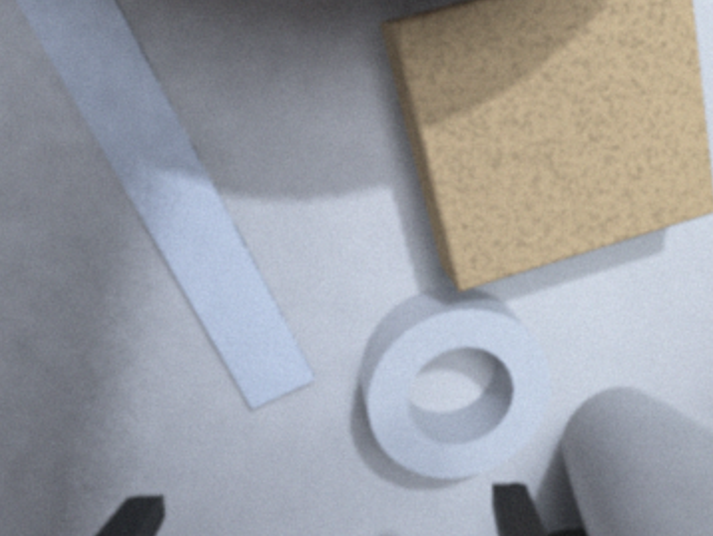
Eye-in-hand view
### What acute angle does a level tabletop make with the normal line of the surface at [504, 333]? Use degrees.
around 90 deg

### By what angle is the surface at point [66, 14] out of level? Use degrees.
around 0 deg

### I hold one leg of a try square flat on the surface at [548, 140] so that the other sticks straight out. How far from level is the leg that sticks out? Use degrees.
around 90 deg

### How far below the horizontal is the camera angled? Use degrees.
around 70 deg

